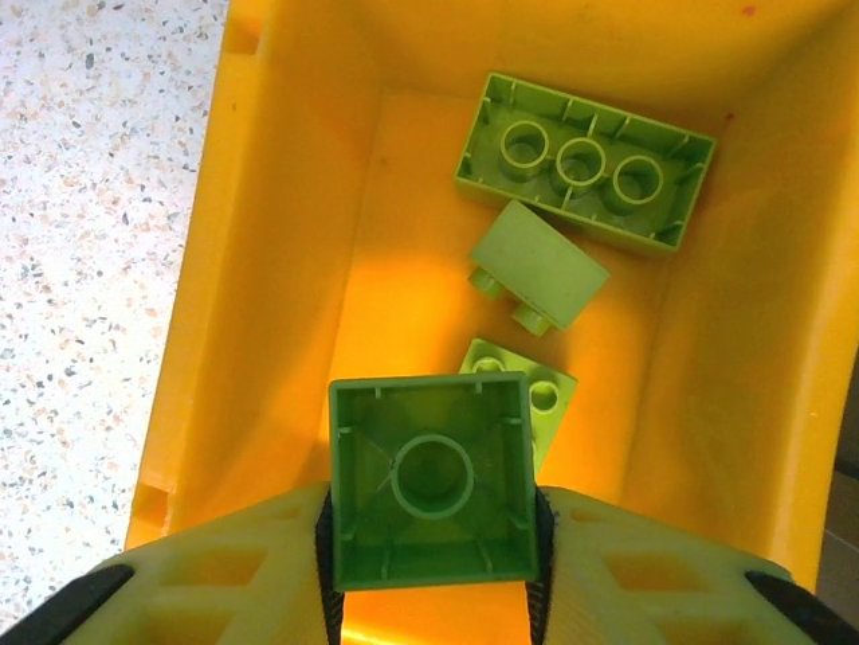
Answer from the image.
Query: Estimate how far the yellow bin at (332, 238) sits to the left or right of the gripper tips. A rough figure will do.
Result: 1 in left
Query: Estimate how far the lime green lego at (619, 174) sits to the left or right of the gripper tips. A rough figure will do.
Result: 2 in right
Query: Compared with the jaws, is the lime green brick at (550, 386) on the left or the right?
Result: Right
Query: How much does the wrist need to advance for the fingertips to be even with the lime green lego at (619, 174)? A rough figure will do.
Result: 3 in
